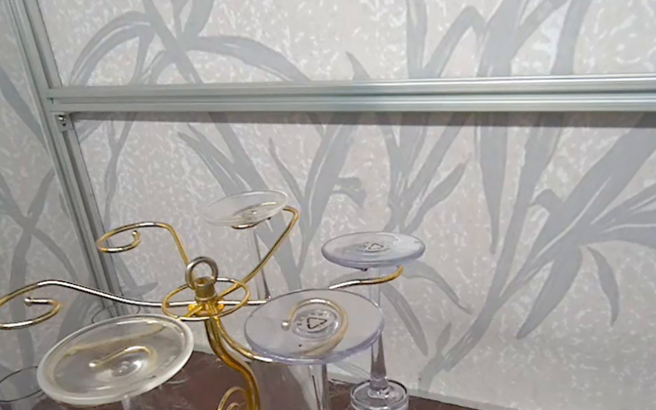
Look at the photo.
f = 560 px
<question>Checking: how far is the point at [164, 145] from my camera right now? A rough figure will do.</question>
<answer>0.90 m.</answer>
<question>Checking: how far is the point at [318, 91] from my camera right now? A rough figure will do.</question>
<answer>0.70 m.</answer>
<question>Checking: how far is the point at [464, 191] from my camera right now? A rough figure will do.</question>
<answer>0.70 m.</answer>
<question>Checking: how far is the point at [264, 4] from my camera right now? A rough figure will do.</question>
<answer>0.76 m.</answer>
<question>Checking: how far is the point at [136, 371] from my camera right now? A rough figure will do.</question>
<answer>0.26 m.</answer>
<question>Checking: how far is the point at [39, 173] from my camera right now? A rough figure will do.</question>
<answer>0.95 m.</answer>
